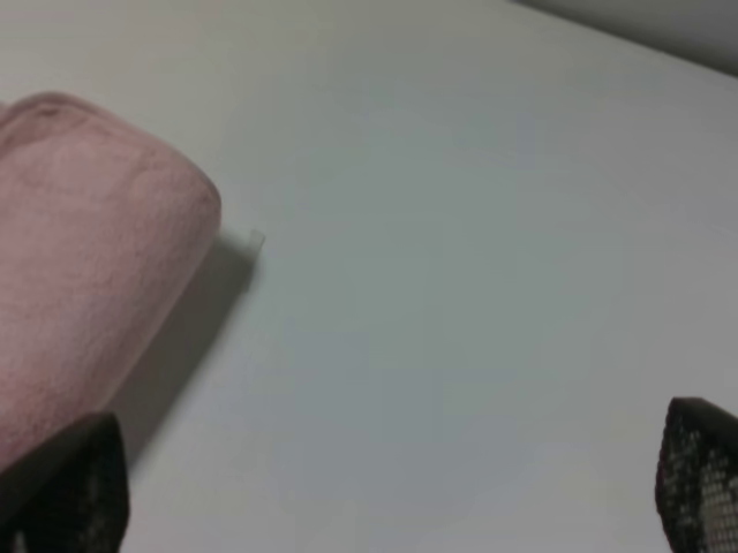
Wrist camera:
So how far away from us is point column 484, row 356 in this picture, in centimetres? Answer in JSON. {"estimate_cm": 38.8}
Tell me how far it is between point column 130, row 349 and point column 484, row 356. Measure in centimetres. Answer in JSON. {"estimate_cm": 18.5}
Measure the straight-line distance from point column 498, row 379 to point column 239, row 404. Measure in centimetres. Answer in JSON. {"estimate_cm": 13.9}
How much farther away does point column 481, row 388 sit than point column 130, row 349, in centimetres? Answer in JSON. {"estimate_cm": 6.5}
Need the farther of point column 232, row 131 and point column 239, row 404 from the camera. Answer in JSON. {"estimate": "point column 232, row 131"}
